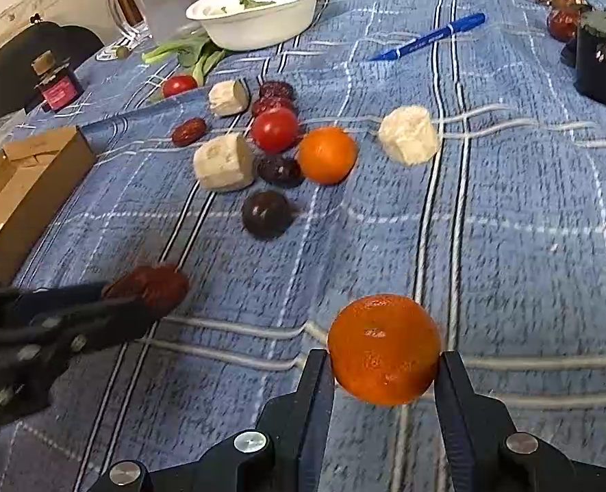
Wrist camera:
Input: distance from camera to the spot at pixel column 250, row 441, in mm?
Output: 79
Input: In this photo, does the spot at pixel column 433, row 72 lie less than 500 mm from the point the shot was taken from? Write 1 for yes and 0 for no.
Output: 1
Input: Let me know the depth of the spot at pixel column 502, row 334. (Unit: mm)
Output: 146
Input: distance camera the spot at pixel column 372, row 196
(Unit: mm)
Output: 218
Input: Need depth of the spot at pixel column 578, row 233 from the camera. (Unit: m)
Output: 0.160
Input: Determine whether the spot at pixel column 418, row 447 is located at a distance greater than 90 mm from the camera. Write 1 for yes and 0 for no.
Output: 1
